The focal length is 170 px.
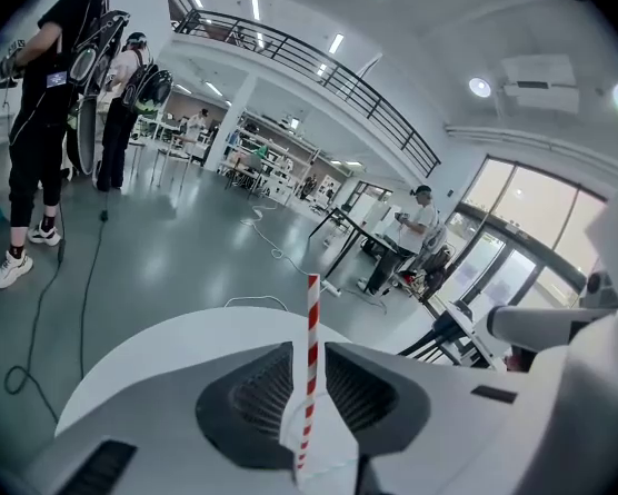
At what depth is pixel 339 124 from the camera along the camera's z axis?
12.107 ft

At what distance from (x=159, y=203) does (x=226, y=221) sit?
89.9cm

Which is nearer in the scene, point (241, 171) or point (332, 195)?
point (241, 171)

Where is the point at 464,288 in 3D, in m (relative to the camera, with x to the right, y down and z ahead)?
(3.584, 0.902, 2.968)

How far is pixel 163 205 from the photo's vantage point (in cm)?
167.9

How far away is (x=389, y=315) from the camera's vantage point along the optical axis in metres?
2.230

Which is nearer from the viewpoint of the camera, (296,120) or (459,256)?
(459,256)

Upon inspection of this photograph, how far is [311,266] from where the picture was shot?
2.308m

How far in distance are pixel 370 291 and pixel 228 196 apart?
122.49 inches

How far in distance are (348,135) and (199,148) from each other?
163.25 inches

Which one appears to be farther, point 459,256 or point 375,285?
point 459,256

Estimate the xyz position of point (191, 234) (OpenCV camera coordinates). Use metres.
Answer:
(-1.221, -0.152, 1.549)

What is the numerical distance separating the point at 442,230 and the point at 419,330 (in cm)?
162.3

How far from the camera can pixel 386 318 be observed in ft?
6.895

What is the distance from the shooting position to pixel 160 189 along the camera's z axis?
1913mm

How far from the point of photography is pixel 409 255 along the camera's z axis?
2.161 m

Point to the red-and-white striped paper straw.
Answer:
(314, 329)

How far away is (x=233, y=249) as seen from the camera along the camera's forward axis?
173.0 centimetres
